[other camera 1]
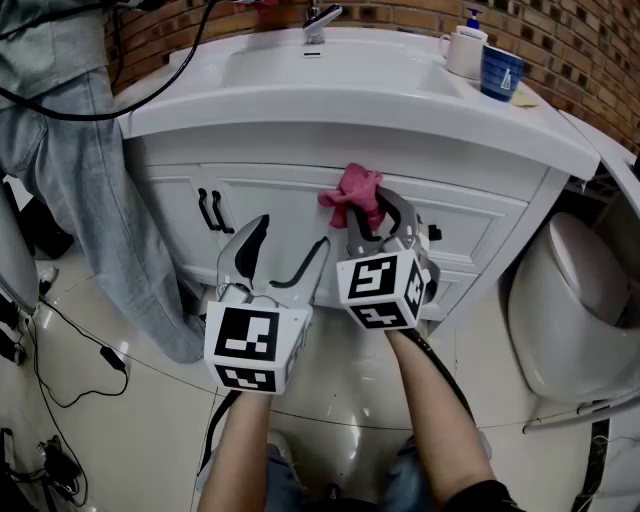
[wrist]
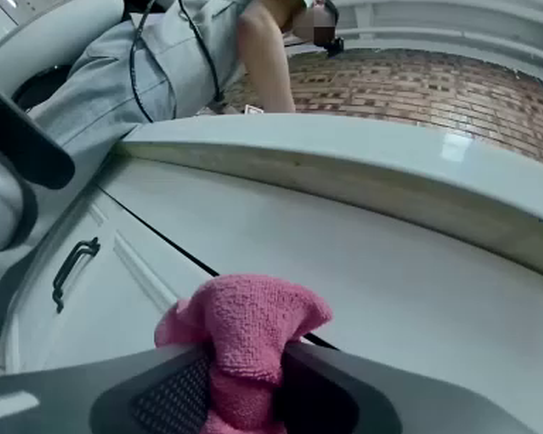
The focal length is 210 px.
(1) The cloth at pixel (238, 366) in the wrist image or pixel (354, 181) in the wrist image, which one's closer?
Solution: The cloth at pixel (238, 366) in the wrist image
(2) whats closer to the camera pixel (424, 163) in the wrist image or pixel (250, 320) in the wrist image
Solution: Pixel (250, 320) in the wrist image
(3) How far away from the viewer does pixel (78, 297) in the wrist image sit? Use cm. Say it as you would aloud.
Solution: Twenty-three centimetres
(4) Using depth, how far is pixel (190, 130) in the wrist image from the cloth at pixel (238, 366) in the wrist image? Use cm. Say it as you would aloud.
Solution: Twenty-six centimetres
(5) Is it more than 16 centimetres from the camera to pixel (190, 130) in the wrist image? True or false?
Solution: True
